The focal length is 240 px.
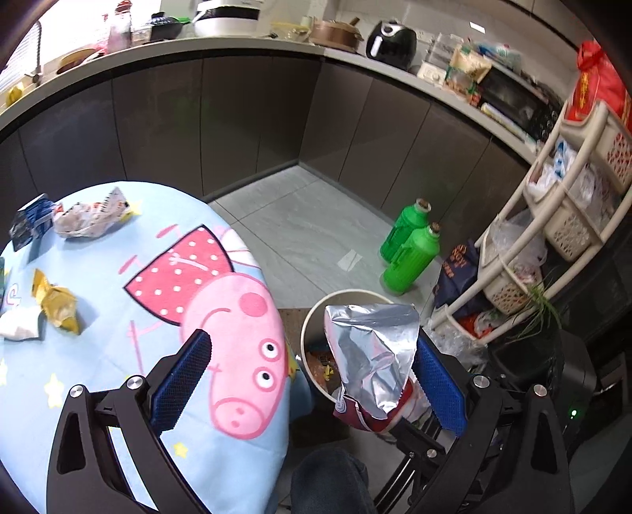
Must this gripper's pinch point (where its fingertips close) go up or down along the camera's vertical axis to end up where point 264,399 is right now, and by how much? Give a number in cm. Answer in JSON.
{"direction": "down", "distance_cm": 7.9}

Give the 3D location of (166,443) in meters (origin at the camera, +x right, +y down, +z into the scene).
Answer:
(-0.120, 0.148, 0.135)

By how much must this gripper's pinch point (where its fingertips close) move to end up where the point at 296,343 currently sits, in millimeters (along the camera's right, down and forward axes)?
(-33, 148, 424)

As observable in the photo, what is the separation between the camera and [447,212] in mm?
1034

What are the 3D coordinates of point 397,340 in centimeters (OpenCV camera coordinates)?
(3.9, 3.3, 9.9)

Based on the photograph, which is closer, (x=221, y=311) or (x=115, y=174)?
(x=221, y=311)

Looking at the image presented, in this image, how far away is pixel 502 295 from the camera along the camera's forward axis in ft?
1.826

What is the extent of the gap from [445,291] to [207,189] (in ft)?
3.698

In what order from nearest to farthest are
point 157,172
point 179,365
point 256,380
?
point 179,365 → point 256,380 → point 157,172

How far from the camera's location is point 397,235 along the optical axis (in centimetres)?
97.8

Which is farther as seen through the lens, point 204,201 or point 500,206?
point 204,201

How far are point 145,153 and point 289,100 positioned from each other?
2.473ft

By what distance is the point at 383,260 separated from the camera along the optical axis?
1.131m

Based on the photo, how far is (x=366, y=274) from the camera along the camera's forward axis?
1.056 m

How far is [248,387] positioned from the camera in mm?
186

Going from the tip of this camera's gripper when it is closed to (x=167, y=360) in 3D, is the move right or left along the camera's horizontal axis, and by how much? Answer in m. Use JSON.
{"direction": "left", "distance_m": 0.057}

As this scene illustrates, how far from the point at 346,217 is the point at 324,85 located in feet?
2.460

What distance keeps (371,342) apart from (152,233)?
286 mm

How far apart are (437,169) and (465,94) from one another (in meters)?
0.430

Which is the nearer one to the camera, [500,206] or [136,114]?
[136,114]

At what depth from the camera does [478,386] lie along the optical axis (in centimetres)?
6.1

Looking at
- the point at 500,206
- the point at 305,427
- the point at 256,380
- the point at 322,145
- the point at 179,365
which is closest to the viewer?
the point at 179,365

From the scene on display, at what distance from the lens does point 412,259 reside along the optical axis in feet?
2.777

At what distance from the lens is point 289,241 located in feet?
3.527

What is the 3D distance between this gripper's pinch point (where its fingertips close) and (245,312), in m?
0.116

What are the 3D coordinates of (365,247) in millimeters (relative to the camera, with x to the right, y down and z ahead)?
(269, -91, 1159)

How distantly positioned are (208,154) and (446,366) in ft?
3.618
